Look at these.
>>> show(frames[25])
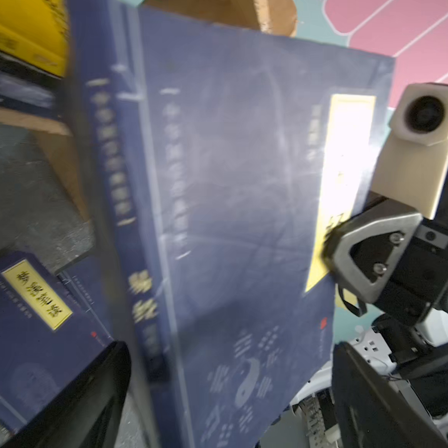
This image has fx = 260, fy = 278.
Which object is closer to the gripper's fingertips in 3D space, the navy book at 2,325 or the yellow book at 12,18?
the yellow book

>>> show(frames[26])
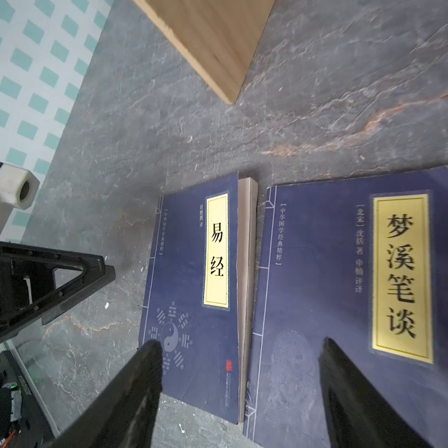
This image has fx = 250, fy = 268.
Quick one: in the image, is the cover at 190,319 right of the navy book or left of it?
left

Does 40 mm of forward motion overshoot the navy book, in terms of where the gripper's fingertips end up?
no

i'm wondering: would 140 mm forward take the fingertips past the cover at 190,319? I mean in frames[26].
yes

